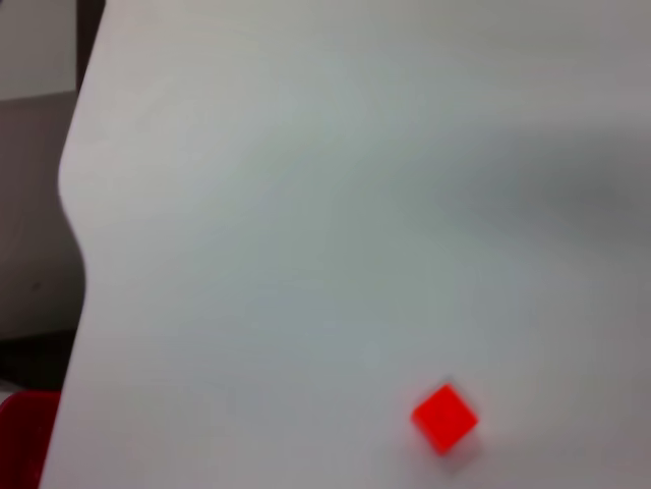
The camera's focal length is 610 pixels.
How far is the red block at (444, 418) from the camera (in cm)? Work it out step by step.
True size ≈ 1.7 cm
Edges: (424, 435), (464, 403)
Size in pixels = √((464 − 424)² + (435 − 403)²) = 51 px
Depth = focal length × true size / size in pixels = 610 × 1.7 / 51 = 20.3 cm
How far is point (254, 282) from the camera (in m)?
0.23
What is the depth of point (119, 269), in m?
0.23
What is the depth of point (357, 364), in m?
0.21
